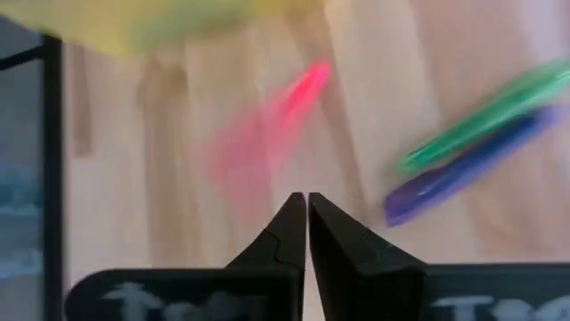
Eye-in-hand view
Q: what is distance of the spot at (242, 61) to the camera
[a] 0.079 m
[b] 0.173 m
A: [b]
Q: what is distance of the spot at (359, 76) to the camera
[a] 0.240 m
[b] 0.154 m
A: [b]
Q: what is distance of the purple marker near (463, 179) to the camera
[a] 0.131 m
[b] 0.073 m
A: [a]
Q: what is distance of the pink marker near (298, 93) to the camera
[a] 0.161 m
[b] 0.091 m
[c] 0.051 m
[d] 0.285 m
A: [a]
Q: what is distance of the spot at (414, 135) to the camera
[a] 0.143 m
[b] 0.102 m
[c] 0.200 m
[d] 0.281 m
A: [a]
